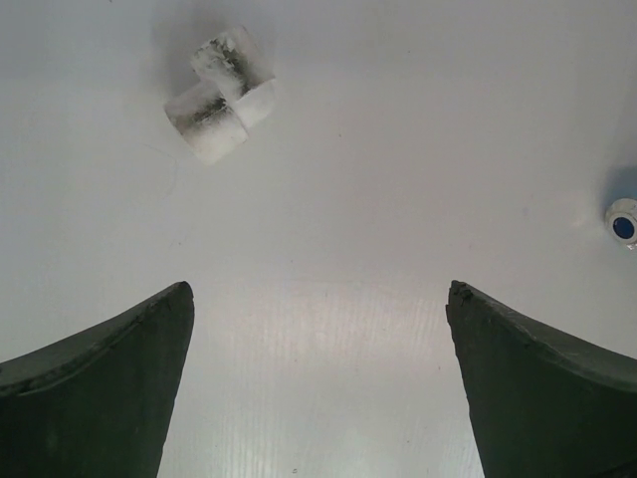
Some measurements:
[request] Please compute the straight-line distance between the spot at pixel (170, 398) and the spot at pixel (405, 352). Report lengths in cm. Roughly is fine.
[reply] 21cm
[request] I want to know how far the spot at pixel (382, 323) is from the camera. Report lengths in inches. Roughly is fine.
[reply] 12in
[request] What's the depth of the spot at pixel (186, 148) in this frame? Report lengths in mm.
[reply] 247mm
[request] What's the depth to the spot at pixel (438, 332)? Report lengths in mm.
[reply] 307mm
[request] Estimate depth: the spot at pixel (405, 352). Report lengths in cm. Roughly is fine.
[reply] 31cm
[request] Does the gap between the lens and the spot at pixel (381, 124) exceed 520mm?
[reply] no
